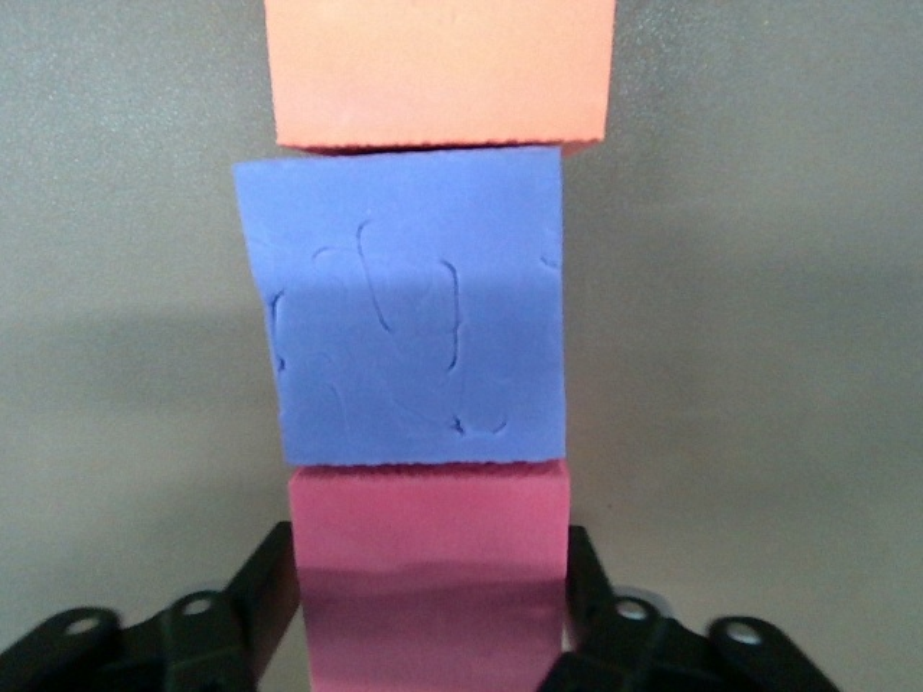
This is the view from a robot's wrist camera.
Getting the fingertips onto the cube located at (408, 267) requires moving 1 millimeter to the left, 83 millimeters up and 48 millimeters back.
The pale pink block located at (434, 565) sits 37 millimeters from the gripper's fingertips.
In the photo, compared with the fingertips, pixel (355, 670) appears lower.
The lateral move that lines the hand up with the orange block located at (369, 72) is 7 millimeters to the left.
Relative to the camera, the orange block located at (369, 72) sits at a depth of 103 millimeters.
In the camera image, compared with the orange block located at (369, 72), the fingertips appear lower.
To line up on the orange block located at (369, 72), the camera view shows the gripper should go up.
